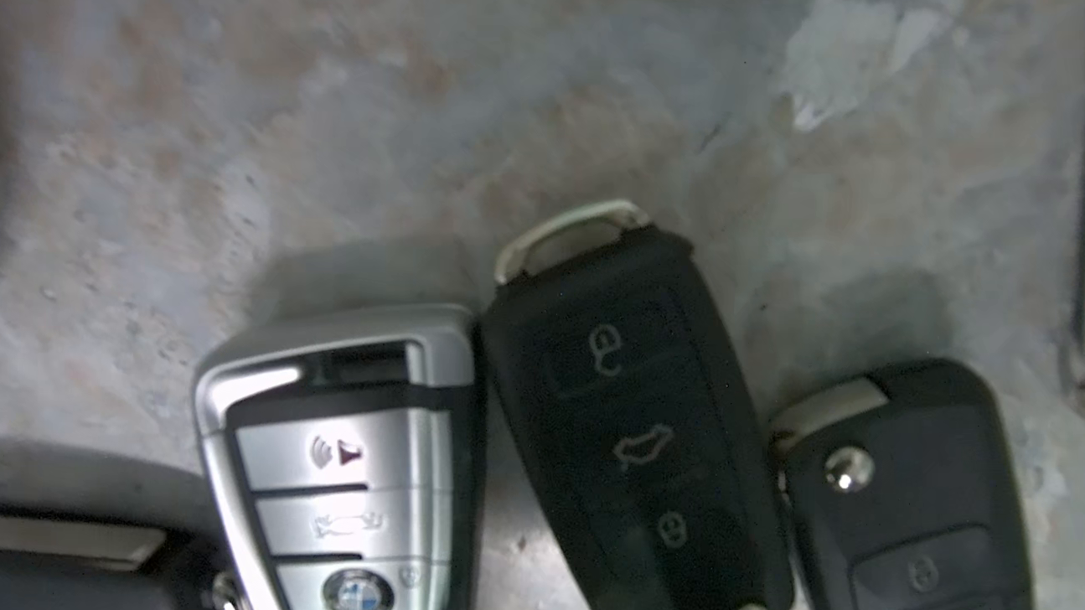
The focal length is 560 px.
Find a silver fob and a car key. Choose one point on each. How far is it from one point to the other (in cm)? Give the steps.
Silver fob: at (341, 403), depth ≈ 8.0 cm
Car key: at (620, 385), depth ≈ 7.7 cm
Gap in the image plane ≈ 4.0 cm
Depth gap = 8.0 − 7.7 = 0.3 cm
Distance = √(gap in the image plane² + depth gap²) = √(4.0² + 0.3²) = 4.0 cm
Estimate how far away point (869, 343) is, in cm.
9.1
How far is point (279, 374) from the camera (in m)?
0.08
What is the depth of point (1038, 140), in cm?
8.2
